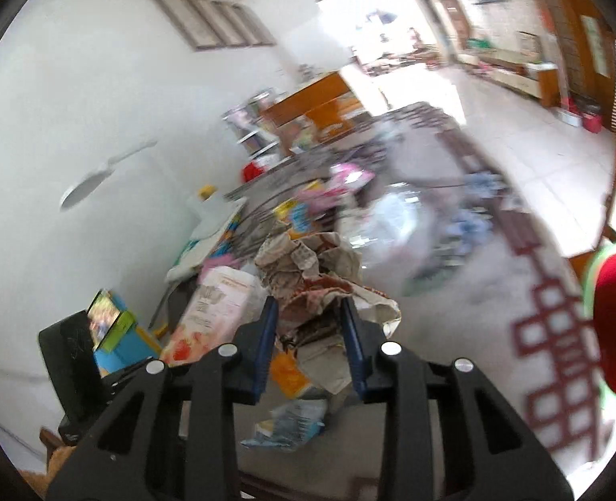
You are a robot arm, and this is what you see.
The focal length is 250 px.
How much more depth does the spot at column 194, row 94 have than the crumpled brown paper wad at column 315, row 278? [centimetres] 88.3 cm
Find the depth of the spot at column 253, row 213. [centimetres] 66.2 cm
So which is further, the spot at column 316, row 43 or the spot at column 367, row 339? the spot at column 316, row 43
